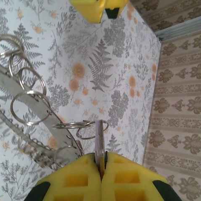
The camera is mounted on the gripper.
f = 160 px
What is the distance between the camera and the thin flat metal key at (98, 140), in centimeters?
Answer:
8.1 centimeters
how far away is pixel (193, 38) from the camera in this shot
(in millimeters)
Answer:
711 millimeters
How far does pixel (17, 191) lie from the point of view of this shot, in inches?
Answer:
12.1 inches
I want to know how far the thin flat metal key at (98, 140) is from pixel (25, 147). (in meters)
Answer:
0.293 meters
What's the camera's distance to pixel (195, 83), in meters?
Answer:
0.633 meters
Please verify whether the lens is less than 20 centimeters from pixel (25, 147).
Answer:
No
